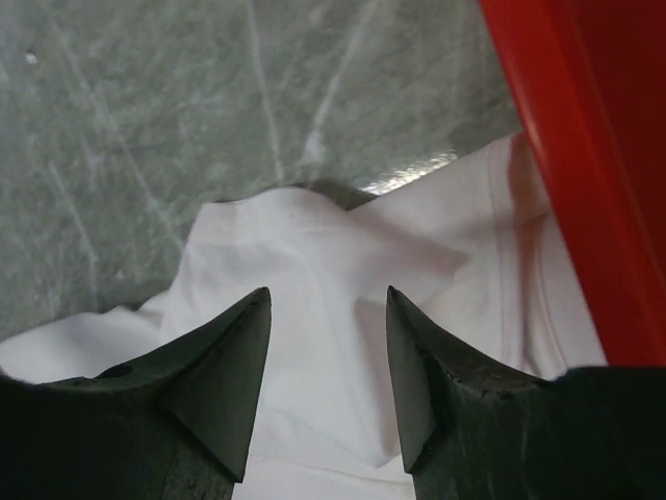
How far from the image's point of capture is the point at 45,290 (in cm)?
43.7

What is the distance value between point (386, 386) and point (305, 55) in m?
0.175

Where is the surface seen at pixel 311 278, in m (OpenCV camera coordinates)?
(-0.015, 0.016, 0.212)

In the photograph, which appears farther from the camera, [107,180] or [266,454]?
[107,180]

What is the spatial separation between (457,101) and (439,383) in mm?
151

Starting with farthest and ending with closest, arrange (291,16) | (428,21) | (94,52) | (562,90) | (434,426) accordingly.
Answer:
(94,52)
(291,16)
(428,21)
(562,90)
(434,426)

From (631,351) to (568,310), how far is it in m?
0.083

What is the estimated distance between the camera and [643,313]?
0.327ft

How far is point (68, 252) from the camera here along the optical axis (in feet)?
1.291

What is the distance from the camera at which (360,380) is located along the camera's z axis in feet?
0.636

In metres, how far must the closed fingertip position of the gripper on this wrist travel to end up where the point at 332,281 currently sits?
0.050

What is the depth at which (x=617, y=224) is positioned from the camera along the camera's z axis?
0.099 m

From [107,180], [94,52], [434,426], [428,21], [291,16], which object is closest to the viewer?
[434,426]

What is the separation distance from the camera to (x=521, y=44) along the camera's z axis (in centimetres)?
10.0

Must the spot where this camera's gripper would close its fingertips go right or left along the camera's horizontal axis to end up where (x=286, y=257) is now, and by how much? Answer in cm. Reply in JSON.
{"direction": "left", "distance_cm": 2.4}

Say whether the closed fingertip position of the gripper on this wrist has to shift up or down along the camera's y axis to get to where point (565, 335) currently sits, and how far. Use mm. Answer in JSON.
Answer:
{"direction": "down", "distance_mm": 21}

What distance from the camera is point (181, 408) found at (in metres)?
0.069

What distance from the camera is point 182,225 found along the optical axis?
299 mm

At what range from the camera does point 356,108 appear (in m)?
0.210

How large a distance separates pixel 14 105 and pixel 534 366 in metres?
0.481

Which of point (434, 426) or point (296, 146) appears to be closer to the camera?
point (434, 426)

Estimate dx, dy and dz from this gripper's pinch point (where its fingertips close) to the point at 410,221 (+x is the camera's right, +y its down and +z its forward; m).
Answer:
(0.037, -0.031, 0.036)

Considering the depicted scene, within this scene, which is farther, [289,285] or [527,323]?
[289,285]

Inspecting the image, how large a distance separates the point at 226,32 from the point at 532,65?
0.199 metres

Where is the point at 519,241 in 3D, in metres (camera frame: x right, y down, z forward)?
(0.076, -0.003, 0.174)

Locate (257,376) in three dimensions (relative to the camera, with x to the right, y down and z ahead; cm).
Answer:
(-2.6, 3.9, 12.5)

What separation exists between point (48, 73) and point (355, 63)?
293mm
